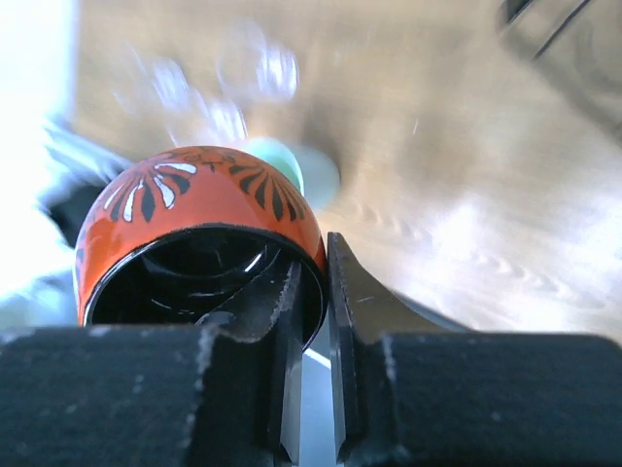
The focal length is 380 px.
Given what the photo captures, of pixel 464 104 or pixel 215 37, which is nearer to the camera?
pixel 464 104

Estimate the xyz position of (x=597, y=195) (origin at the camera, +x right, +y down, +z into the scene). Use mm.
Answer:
(240, -45, 309)

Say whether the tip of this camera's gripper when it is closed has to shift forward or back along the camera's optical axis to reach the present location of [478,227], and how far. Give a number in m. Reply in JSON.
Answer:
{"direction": "forward", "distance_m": 0.212}

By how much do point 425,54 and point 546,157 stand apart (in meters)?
0.156

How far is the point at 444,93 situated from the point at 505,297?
20.7cm

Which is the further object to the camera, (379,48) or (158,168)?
(379,48)

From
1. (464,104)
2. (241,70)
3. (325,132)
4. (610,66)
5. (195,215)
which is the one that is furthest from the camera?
(241,70)

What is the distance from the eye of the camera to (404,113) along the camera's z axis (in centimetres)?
39.0

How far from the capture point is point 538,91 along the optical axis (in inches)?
12.53

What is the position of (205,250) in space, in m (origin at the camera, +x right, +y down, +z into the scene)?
(-0.042, 0.001, 0.148)

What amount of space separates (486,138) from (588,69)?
9.1 cm

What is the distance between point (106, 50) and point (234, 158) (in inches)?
26.79

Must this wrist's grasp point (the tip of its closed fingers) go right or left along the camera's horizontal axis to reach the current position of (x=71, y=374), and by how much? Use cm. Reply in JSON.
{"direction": "left", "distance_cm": 1.9}

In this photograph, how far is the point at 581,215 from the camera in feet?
1.048

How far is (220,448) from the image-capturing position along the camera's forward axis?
2.8cm

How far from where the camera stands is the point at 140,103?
23.45 inches

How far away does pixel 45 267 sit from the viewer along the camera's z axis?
72.5cm

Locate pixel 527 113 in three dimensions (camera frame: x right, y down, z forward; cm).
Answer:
(19.1, -12.0, 32.7)

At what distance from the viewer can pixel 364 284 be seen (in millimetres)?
94

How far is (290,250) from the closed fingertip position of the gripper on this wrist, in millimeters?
40

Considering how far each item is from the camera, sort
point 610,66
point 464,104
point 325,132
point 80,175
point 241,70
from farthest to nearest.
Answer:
point 80,175
point 241,70
point 325,132
point 464,104
point 610,66

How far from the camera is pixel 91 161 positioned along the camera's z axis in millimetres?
676

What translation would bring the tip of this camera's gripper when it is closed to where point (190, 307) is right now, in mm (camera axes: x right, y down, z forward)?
(-48, 7, 2)

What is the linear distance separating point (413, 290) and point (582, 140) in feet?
0.660

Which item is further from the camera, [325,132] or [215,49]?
[215,49]

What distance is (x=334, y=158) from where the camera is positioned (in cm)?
43.3
